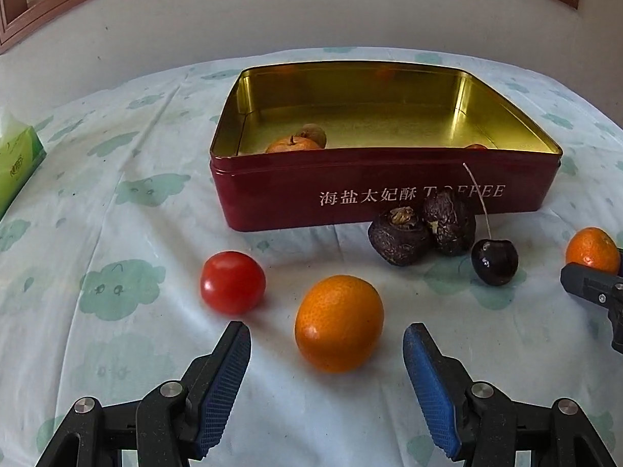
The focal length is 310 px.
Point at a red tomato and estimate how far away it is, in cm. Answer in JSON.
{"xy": [231, 282], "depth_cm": 13.3}
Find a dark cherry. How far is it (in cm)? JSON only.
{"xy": [494, 258], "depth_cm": 14.7}
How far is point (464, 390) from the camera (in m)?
0.07
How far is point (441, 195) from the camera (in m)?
0.16
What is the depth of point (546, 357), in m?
0.12
